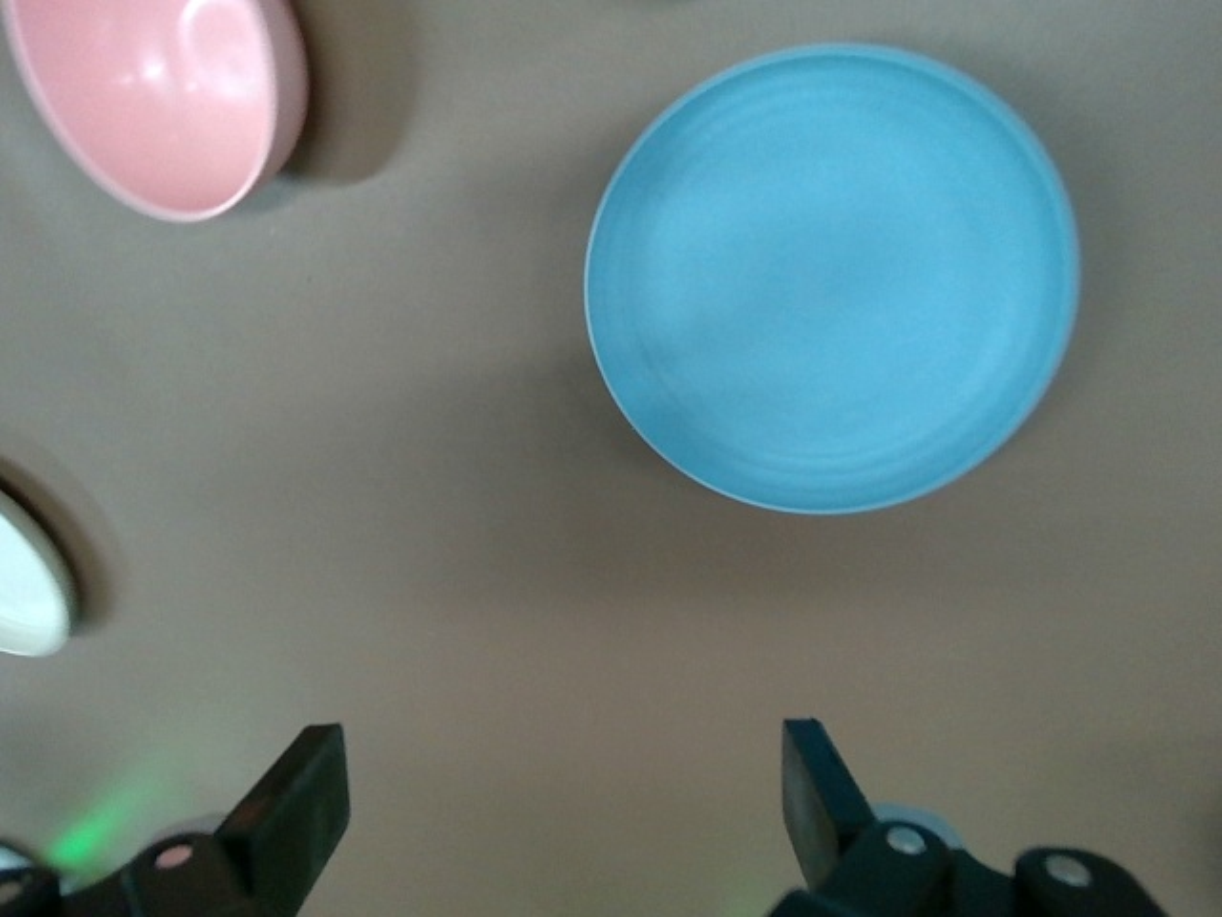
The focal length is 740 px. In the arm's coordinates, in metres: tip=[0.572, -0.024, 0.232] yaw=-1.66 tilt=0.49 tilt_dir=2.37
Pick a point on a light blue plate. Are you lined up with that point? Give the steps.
Light blue plate: at (831, 277)
Spot straight below the gripper: (738, 367)
Offset right in the picture ≈ 0.039 m
Offset up in the picture ≈ 0.046 m
Picture right, in the arm's axes = (cos(yaw), sin(yaw)) = (cos(-1.66), sin(-1.66)) = (-0.089, -0.996)
Picture up, in the arm's axes = (-sin(yaw), cos(yaw)) = (0.996, -0.089)
Move = offset right × picture right + offset up × picture up = 0.039 × (-0.089, -0.996) + 0.046 × (0.996, -0.089) = (0.042, -0.043) m
New position = tip + move = (0.572, -0.024) + (0.042, -0.043) = (0.614, -0.067) m
Distance to move = √(0.042² + (-0.043)²) = 0.060 m
Lined up (within 0.02 m)? 0.060 ≥ 0.02, so no
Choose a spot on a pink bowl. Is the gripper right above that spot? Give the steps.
Pink bowl: at (163, 96)
Spot straight below the gripper: (738, 367)
Offset right in the picture ≈ -0.291 m
Offset up in the picture ≈ 0.121 m
Picture right, in the arm's axes = (cos(yaw), sin(yaw)) = (cos(-1.66), sin(-1.66)) = (-0.089, -0.996)
Picture up, in the arm's axes = (-sin(yaw), cos(yaw)) = (0.996, -0.089)
Move = offset right × picture right + offset up × picture up = -0.291 × (-0.089, -0.996) + 0.121 × (0.996, -0.089) = (0.146, 0.279) m
New position = tip + move = (0.572, -0.024) + (0.146, 0.279) = (0.718, 0.255) m
Distance to move = √(0.146² + 0.279²) = 0.315 m
Lined up (within 0.02 m)? 0.315 ≥ 0.02, so no
